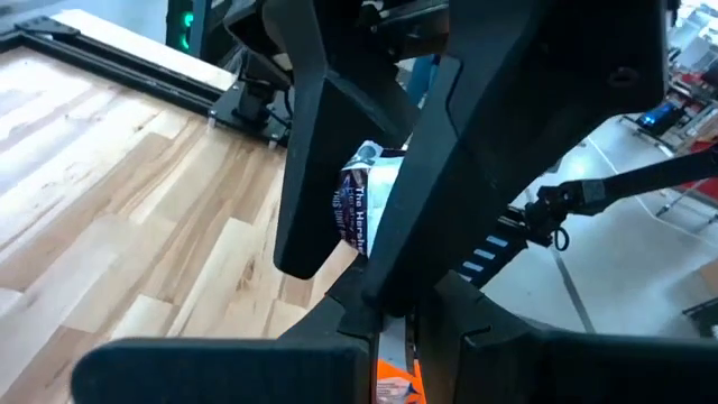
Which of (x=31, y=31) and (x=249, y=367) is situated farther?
(x=31, y=31)

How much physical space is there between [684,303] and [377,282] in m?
3.858

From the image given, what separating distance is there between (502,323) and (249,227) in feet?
1.538

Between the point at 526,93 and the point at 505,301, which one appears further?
the point at 505,301

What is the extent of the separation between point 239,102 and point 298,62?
56.9cm

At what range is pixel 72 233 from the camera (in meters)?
0.390

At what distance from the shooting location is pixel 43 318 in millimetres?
325

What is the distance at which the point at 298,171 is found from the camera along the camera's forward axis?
9.6cm

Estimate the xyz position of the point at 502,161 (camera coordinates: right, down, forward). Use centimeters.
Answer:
(3.0, -0.9, 7.7)

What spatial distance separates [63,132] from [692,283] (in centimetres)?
435.5

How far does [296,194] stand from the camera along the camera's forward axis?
3.71 inches

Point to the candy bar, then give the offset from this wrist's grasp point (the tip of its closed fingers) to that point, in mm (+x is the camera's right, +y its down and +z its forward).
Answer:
(361, 210), offset (-10, -18, -17)

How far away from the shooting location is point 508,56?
2.51 inches

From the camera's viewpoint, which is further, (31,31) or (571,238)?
(571,238)

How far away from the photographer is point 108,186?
45.2cm

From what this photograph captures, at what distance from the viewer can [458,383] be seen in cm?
6.7

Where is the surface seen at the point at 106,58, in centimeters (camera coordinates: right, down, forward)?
(-44.3, -25.4, 62.3)

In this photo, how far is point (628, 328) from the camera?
2.301 metres
